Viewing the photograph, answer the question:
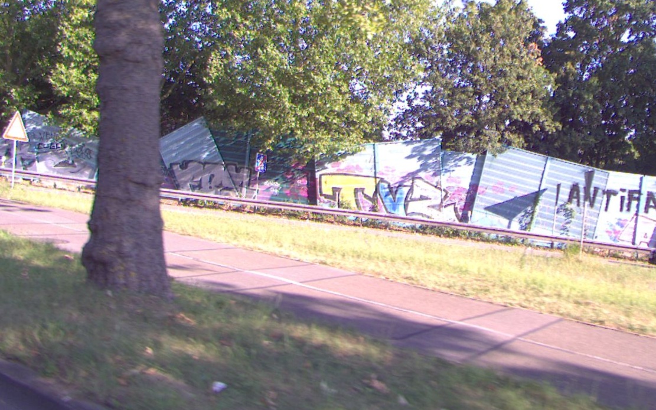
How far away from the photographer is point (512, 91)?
91.1 ft

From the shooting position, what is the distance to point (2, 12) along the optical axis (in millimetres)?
35026

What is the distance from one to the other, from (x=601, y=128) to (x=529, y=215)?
8447 millimetres

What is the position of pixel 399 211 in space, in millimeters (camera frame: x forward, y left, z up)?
(29175, -3649, -301)

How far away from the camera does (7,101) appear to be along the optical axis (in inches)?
1320

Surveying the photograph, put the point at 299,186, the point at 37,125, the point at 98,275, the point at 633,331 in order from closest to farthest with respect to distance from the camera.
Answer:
1. the point at 98,275
2. the point at 633,331
3. the point at 299,186
4. the point at 37,125

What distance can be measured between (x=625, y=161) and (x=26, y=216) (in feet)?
92.2

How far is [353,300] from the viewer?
8472 millimetres

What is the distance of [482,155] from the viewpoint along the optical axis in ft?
103

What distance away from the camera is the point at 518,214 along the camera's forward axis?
27810mm

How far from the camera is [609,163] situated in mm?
37781

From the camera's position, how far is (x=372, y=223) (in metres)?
29.4

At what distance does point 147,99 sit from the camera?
5635 millimetres

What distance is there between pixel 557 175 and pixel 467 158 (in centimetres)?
452

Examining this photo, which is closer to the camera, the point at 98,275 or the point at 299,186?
the point at 98,275

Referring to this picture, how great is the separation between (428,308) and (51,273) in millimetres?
4966

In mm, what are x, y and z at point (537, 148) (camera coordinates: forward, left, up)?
(30916, -11603, 3020)

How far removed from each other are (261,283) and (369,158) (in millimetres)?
20861

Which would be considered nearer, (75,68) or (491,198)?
(491,198)

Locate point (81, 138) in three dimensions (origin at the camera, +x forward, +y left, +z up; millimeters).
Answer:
(33368, 12850, 3393)

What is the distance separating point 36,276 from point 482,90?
26725mm

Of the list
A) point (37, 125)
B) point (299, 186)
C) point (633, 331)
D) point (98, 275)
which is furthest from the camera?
point (37, 125)
